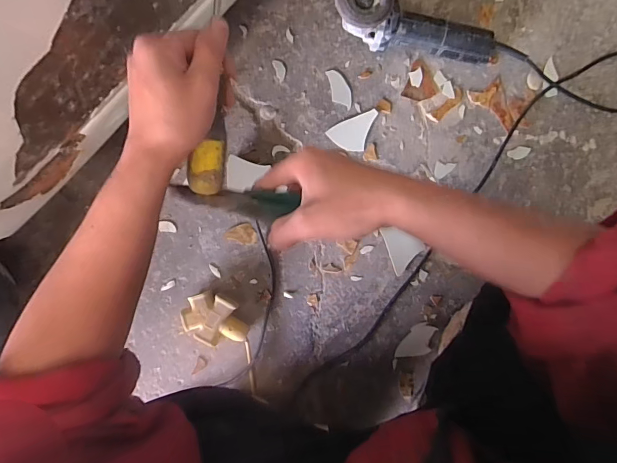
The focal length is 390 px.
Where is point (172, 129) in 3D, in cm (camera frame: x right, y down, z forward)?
(-10.1, -7.6, 30.2)

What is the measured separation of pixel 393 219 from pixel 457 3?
2.111ft

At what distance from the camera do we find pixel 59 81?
329 millimetres

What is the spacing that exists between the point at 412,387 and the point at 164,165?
0.607 meters

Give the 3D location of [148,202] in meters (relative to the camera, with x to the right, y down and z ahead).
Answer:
(-0.123, -0.022, 0.310)

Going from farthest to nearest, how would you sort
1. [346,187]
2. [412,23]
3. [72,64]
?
[412,23]
[72,64]
[346,187]

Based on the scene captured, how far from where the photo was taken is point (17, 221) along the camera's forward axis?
0.436m

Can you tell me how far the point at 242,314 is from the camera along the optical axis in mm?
708

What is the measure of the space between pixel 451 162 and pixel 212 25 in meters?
0.524

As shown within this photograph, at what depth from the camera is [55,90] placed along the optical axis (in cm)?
33.3

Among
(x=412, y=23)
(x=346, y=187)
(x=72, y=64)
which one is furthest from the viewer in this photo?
(x=412, y=23)

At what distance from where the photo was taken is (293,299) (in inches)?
27.96

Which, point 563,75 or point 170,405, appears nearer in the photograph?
point 170,405

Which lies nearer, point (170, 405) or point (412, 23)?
point (170, 405)

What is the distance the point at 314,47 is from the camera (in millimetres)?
721

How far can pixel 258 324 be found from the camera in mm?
706

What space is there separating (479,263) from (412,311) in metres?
0.456

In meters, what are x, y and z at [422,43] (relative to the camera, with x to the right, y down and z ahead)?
(0.195, -0.319, 0.673)

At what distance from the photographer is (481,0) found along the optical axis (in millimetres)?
725

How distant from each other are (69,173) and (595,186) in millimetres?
846

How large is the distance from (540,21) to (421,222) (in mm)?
684

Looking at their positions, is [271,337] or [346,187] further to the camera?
[271,337]

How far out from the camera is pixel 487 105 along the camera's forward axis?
722 millimetres
